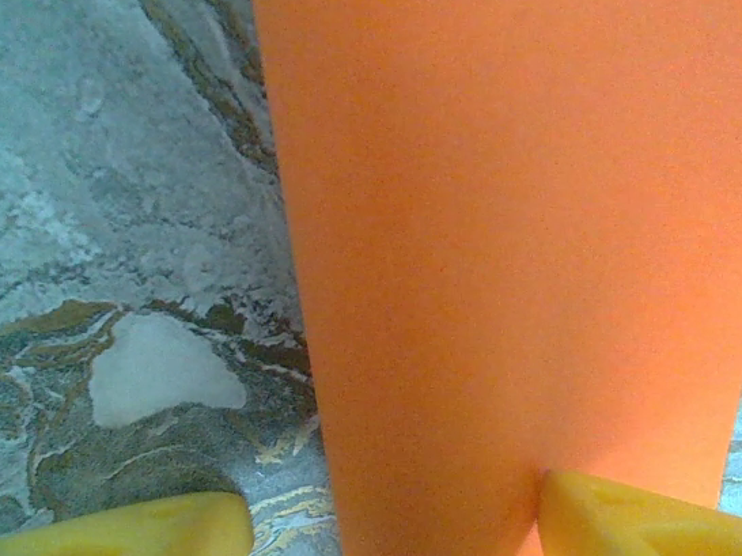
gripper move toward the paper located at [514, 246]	right: 2.0 cm, then up: 4.5 cm, then forward: 0.7 cm
